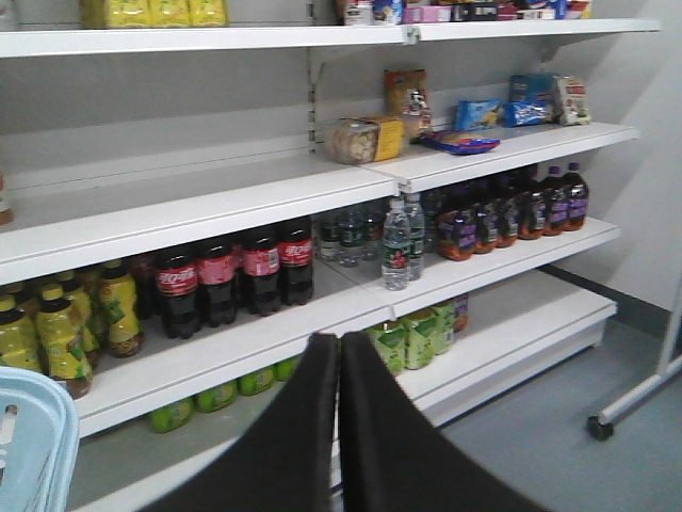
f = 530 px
What's the spatial distance between the spot at (259, 325) and the spot at (563, 432), in mm? Use a full sentence. -> The spot at (259, 325) and the spot at (563, 432) are 869 mm apart.
Is distance camera to the spot at (405, 303) smaller than 700 mm? Write 1 for yes and 0 for no. -> 0
Which is nearer in depth, the spot at (563, 432) or the spot at (44, 217)? Use a full sentence. -> Looking at the spot at (563, 432) and the spot at (44, 217), the camera sits closer to the spot at (44, 217).
What is the depth value of the spot at (259, 325), in mm? Use a full sentence. -> The depth of the spot at (259, 325) is 1128 mm.
